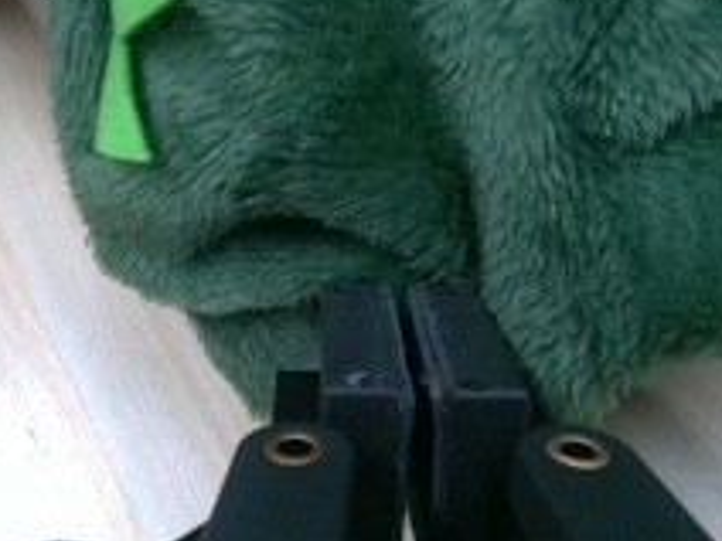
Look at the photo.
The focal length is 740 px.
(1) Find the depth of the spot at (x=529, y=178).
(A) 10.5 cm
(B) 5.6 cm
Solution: A
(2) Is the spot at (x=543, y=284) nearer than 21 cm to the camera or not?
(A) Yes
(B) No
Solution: A
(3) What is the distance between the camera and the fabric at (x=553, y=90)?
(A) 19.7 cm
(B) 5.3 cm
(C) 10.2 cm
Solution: C
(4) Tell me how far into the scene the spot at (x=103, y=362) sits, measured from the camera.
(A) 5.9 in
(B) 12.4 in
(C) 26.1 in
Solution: A
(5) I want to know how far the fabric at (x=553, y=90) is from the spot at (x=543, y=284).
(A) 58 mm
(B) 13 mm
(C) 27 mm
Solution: C
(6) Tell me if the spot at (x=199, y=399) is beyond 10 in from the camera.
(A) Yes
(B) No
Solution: B
